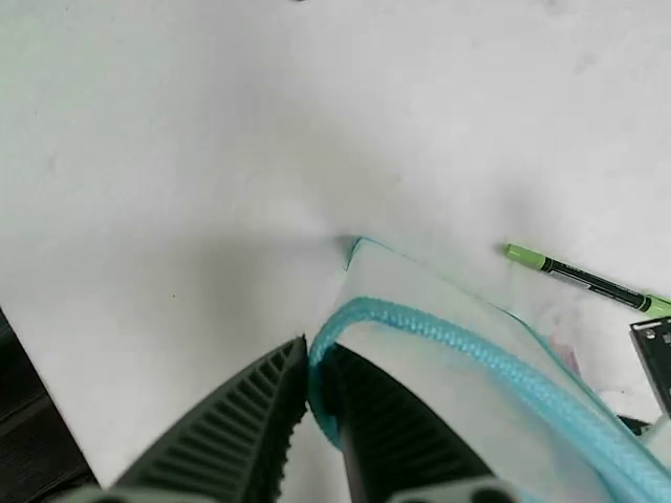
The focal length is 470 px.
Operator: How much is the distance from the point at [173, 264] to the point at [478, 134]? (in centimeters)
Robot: 22.3 centimetres
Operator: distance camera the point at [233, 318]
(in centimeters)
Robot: 29.9 centimetres
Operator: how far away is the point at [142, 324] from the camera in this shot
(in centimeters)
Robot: 29.8 centimetres
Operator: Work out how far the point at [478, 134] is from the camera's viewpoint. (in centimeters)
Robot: 32.8 centimetres
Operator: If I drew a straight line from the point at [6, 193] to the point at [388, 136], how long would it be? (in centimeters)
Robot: 25.2 centimetres
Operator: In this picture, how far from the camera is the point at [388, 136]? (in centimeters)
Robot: 32.2 centimetres
